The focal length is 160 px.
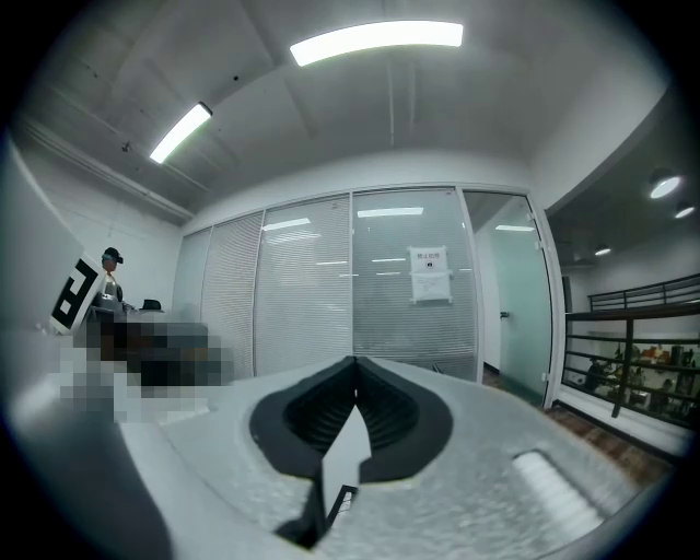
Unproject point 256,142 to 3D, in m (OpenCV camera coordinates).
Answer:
(-1.618, -2.229, 2.116)

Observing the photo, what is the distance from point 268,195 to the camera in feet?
6.624

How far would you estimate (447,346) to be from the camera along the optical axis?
1.259 m

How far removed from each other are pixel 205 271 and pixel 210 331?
36.40 inches

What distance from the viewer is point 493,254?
1.707 m

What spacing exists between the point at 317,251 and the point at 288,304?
2.088 ft

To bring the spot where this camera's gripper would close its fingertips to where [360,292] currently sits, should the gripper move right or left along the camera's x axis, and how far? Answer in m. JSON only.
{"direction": "right", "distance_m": 0.082}

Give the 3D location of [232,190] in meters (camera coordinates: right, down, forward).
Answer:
(-2.034, -1.422, 2.268)

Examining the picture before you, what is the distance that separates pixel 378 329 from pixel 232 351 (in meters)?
1.818

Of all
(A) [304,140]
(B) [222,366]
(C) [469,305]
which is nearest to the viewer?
(C) [469,305]

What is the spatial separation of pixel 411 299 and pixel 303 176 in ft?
6.499

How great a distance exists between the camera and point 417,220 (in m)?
1.524

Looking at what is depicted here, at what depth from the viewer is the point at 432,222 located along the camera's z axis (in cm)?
148.8

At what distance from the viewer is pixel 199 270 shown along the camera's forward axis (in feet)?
6.934

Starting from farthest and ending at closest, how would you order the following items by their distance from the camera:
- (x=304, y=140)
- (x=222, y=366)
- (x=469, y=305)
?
(x=304, y=140) → (x=222, y=366) → (x=469, y=305)

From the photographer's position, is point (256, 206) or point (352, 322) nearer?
point (352, 322)

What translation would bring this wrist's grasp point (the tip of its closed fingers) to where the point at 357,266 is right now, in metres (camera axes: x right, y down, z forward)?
(0.053, -0.131, 1.454)

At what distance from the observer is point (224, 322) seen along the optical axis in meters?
1.791

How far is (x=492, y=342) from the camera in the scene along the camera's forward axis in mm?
2040

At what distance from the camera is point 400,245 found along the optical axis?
4.956ft

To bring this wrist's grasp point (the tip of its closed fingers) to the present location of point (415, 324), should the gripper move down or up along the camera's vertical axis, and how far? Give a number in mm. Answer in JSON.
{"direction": "down", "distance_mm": 381}

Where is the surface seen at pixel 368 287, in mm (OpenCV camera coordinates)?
(145, 115, 1502)

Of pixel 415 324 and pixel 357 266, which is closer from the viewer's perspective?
pixel 415 324

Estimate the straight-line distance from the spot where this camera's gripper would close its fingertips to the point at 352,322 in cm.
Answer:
141.1

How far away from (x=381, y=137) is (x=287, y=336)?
269.6cm

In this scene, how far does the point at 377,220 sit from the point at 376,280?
612 mm

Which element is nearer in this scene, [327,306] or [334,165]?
[327,306]
